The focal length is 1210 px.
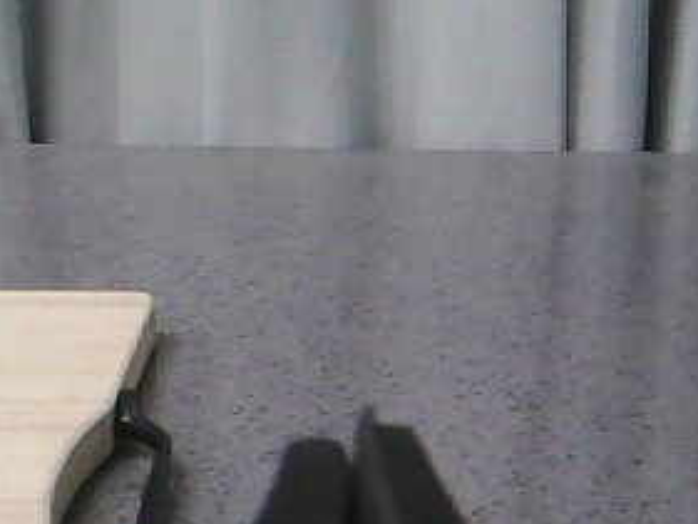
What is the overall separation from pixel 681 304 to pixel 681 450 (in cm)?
13.6

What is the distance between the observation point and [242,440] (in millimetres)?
394

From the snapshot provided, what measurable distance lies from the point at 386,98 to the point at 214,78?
113 millimetres

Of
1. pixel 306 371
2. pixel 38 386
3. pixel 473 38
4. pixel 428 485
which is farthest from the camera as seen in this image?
pixel 473 38

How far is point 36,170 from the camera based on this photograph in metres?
0.713

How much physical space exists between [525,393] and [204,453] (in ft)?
0.384

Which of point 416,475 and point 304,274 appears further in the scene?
point 304,274

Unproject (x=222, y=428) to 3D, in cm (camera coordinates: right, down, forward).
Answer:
(-4.1, 5.4, 40.2)

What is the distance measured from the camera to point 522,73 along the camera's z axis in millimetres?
766

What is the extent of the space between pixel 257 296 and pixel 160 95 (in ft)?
1.022

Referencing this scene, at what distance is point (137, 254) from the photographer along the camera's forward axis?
0.573 meters

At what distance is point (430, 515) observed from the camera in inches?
3.83

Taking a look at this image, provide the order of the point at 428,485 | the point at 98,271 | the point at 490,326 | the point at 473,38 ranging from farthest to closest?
1. the point at 473,38
2. the point at 98,271
3. the point at 490,326
4. the point at 428,485

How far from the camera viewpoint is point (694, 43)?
766 mm

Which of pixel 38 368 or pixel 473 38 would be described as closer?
pixel 38 368

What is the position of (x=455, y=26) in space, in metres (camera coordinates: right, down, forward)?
(0.068, -0.150, 0.766)

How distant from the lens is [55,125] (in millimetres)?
799

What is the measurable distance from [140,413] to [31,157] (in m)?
0.397

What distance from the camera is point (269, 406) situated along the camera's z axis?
418 mm

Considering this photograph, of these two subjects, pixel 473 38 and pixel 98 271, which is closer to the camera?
pixel 98 271

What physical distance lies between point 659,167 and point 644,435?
0.370 metres

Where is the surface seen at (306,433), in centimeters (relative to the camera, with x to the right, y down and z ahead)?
(-1.4, 5.6, 40.0)

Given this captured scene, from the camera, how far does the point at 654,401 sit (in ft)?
1.396
